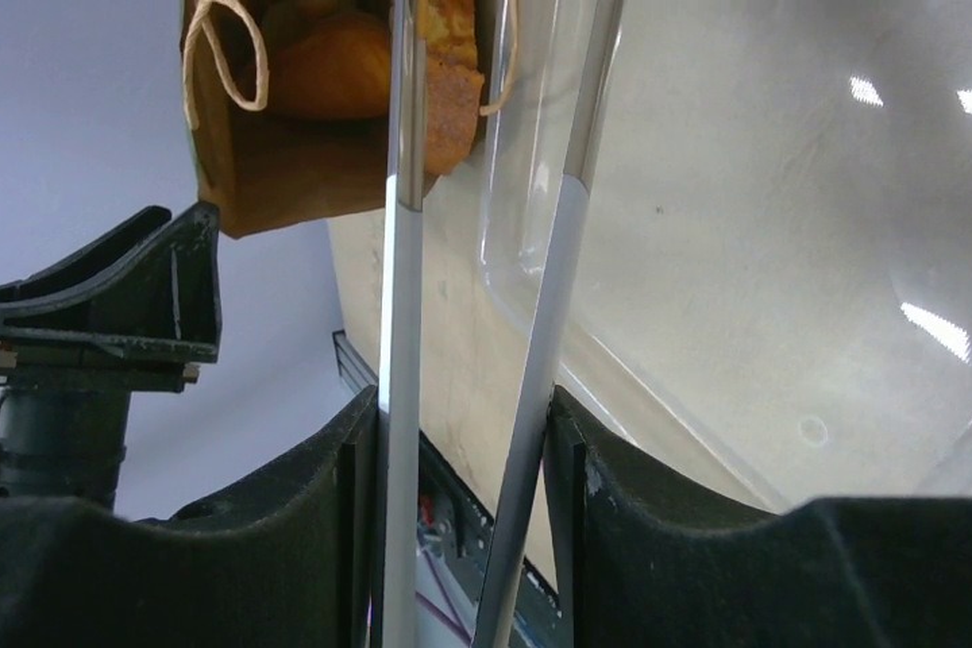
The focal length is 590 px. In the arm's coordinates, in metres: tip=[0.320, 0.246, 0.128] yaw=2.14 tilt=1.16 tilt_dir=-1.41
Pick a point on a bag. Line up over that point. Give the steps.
Bag: pixel (290, 172)
Spot straight below the gripper: (780, 302)
Gap right in the picture: about -0.263 m
Gap up in the picture: about -0.005 m, after correcting for the viewing angle (in raw pixels, the point is above the landing spot)
Picture right, in the arm's axes = (cos(yaw), sin(yaw)) = (cos(2.14), sin(2.14)) = (-0.539, 0.842)
Picture up, in the arm's axes = (-sin(yaw), cos(yaw)) = (-0.842, -0.539)
Move = gap right * picture right + gap up * picture up = -0.263 * (-0.539, 0.842) + (-0.005) * (-0.842, -0.539) = (0.146, -0.219) m
Target = tip + move = (0.320, 0.246) + (0.146, -0.219) = (0.466, 0.027) m
Length of the move = sqrt(0.146^2 + (-0.219)^2) = 0.263 m
Lined up to begin with (within 0.02 m)? 0.263 >= 0.02, so no
